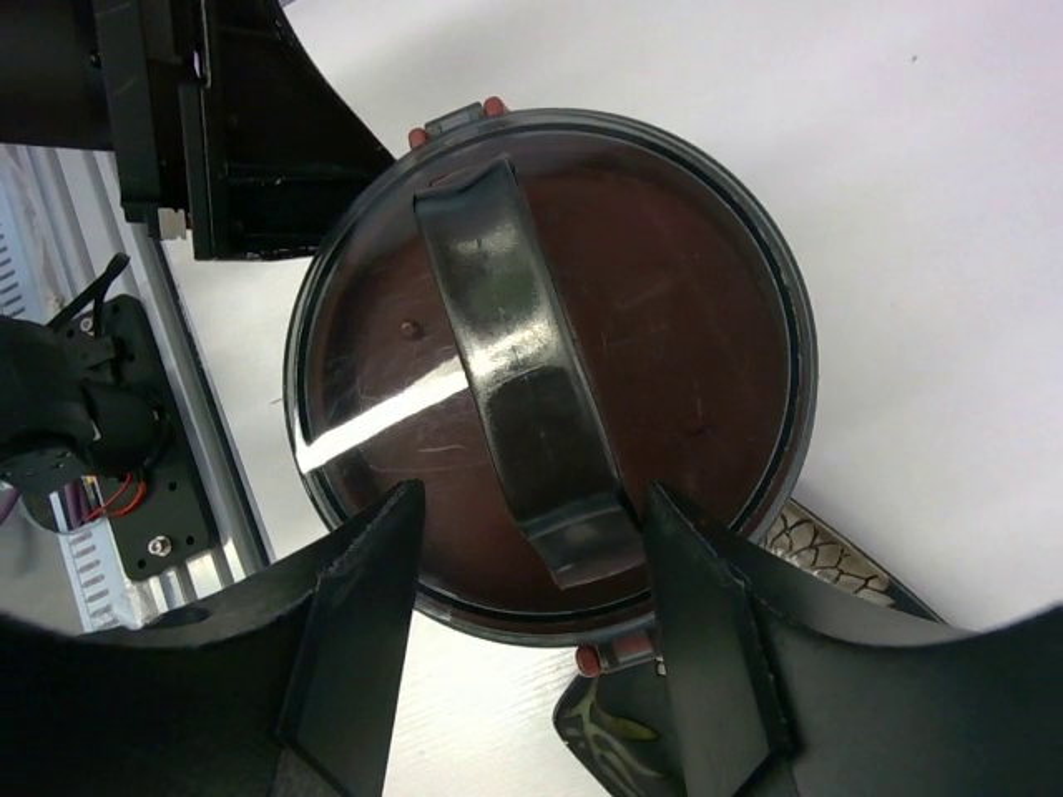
What's the end-to-end length of the handle?
(A) 8.9 centimetres (B) 4.9 centimetres (C) 2.7 centimetres (D) 1.5 centimetres
(A)
So how far away from us is the handle in this picture?
(A) 23.1 centimetres (B) 43.3 centimetres (C) 81.2 centimetres (D) 12.3 centimetres
(D)
will need to grip the handle, how wide is it
(in centimeters)
2.1 centimetres.
